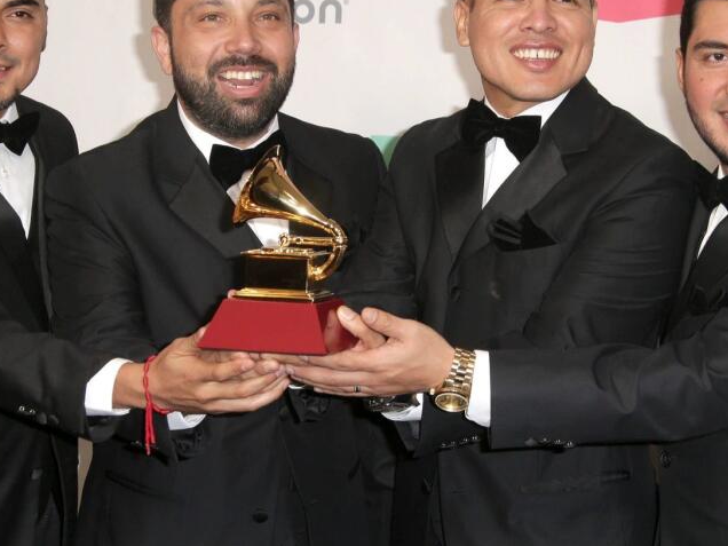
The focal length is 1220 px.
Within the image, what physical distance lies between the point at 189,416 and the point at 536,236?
835 mm

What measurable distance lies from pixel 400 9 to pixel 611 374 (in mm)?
2018

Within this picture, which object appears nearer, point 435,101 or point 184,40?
point 184,40

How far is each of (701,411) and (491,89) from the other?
36.8 inches

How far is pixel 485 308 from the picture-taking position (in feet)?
8.60

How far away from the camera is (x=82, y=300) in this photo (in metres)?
2.71

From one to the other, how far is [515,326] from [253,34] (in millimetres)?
943

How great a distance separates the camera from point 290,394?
2.68 m

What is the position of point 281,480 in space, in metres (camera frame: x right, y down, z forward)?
(-0.18, 0.45, 2.65)

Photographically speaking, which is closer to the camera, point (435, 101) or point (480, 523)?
point (480, 523)

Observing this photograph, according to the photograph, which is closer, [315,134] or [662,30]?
[315,134]

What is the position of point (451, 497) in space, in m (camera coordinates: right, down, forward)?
(0.19, 0.48, 2.61)

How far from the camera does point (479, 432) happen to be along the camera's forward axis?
8.24 ft

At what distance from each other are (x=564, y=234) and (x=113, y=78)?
2.26 metres

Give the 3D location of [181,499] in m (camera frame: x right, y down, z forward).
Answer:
(-0.39, 0.48, 2.63)

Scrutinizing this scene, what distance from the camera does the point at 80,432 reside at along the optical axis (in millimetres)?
2554

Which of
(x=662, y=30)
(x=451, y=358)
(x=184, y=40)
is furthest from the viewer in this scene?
(x=662, y=30)

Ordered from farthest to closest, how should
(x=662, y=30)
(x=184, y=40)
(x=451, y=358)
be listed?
(x=662, y=30)
(x=184, y=40)
(x=451, y=358)

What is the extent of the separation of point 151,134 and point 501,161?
828mm

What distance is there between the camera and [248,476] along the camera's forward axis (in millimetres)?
2637

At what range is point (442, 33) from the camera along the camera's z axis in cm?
409

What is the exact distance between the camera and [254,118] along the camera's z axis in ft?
9.36

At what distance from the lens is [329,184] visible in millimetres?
2916
